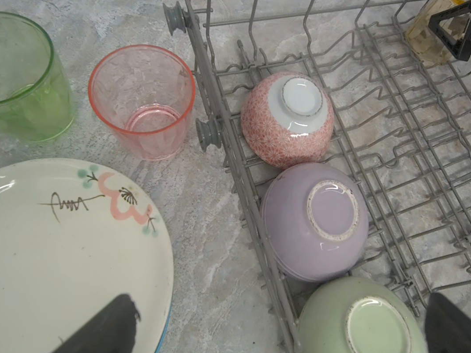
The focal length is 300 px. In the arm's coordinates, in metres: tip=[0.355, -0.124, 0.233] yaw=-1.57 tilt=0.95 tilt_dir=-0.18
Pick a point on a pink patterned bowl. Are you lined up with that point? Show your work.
Pink patterned bowl: pixel (288, 113)
Spot straight below the gripper: (222, 302)
Error right in the picture: about 0.052 m
Error up in the picture: about 0.169 m
Picture right, in the arm's axes = (cos(yaw), sin(yaw)) = (cos(-1.57), sin(-1.57)) = (0.001, -1.000)
Picture up, in the arm's axes = (-sin(yaw), cos(yaw)) = (1.000, 0.001)
Move = error right * picture right + error up * picture up = 0.052 * (0.001, -1.000) + 0.169 * (1.000, 0.001) = (0.169, -0.052) m
Goal = tip + move = (0.355, -0.124) + (0.169, -0.052) = (0.524, -0.176) m
Distance to move = sqrt(0.169^2 + (-0.052)^2) = 0.177 m
Lined up (within 0.02 m)? 0.177 >= 0.02, so no
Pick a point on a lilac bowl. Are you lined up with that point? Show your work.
Lilac bowl: pixel (315, 214)
Spot straight below the gripper: (222, 302)
Error right in the picture: about 0.070 m
Error up in the picture: about 0.065 m
Picture right, in the arm's axes = (cos(yaw), sin(yaw)) = (cos(-1.57), sin(-1.57)) = (0.001, -1.000)
Picture up, in the arm's axes = (-sin(yaw), cos(yaw)) = (1.000, 0.001)
Move = error right * picture right + error up * picture up = 0.070 * (0.001, -1.000) + 0.065 * (1.000, 0.001) = (0.065, -0.070) m
Goal = tip + move = (0.355, -0.124) + (0.065, -0.070) = (0.420, -0.194) m
Distance to move = sqrt(0.065^2 + (-0.070)^2) = 0.096 m
Lined up (within 0.02 m)? 0.096 >= 0.02, so no
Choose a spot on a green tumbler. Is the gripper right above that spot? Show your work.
Green tumbler: pixel (20, 107)
Spot straight below the gripper: (222, 302)
Error right in the picture: about -0.171 m
Error up in the picture: about 0.128 m
Picture right, in the arm's axes = (cos(yaw), sin(yaw)) = (cos(-1.57), sin(-1.57)) = (0.001, -1.000)
Picture up, in the arm's axes = (-sin(yaw), cos(yaw)) = (1.000, 0.001)
Move = error right * picture right + error up * picture up = -0.171 * (0.001, -1.000) + 0.128 * (1.000, 0.001) = (0.128, 0.171) m
Goal = tip + move = (0.355, -0.124) + (0.128, 0.171) = (0.483, 0.047) m
Distance to move = sqrt(0.128^2 + 0.171^2) = 0.214 m
Lined up (within 0.02 m)? 0.214 >= 0.02, so no
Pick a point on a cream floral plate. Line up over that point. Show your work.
Cream floral plate: pixel (20, 252)
Spot straight below the gripper: (222, 302)
Error right in the picture: about -0.165 m
Error up in the picture: about 0.035 m
Picture right, in the arm's axes = (cos(yaw), sin(yaw)) = (cos(-1.57), sin(-1.57)) = (0.001, -1.000)
Picture up, in the arm's axes = (-sin(yaw), cos(yaw)) = (1.000, 0.001)
Move = error right * picture right + error up * picture up = -0.165 * (0.001, -1.000) + 0.035 * (1.000, 0.001) = (0.035, 0.165) m
Goal = tip + move = (0.355, -0.124) + (0.035, 0.165) = (0.390, 0.041) m
Distance to move = sqrt(0.035^2 + 0.165^2) = 0.169 m
Lined up before the move (within 0.02 m)? 0.169 >= 0.02, so no
